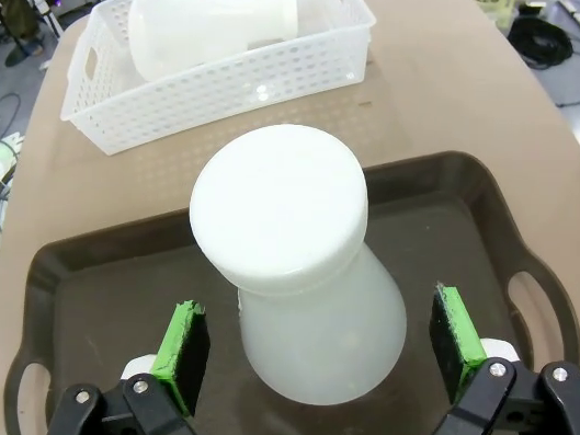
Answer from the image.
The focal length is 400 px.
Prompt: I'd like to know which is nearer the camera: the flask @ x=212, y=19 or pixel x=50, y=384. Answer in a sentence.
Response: Pixel x=50, y=384 is closer to the camera.

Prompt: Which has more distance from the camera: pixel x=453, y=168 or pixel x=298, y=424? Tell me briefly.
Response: Looks like pixel x=453, y=168.

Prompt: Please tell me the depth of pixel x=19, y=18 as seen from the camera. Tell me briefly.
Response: Roughly 196.9 cm.

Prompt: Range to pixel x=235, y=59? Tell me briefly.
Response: Somewhere near 30.1 cm.

